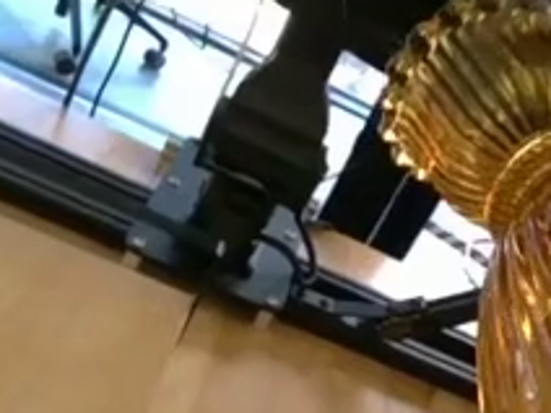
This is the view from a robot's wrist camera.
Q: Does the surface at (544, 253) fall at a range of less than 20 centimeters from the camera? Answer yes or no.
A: yes
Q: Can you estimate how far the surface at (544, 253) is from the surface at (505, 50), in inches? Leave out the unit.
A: 1.5
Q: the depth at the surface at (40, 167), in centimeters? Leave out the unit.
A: 70.6
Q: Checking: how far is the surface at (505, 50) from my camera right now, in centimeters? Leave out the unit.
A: 12.2
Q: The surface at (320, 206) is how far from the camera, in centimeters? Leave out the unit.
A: 110.7
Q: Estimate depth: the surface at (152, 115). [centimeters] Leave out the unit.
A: 283.2
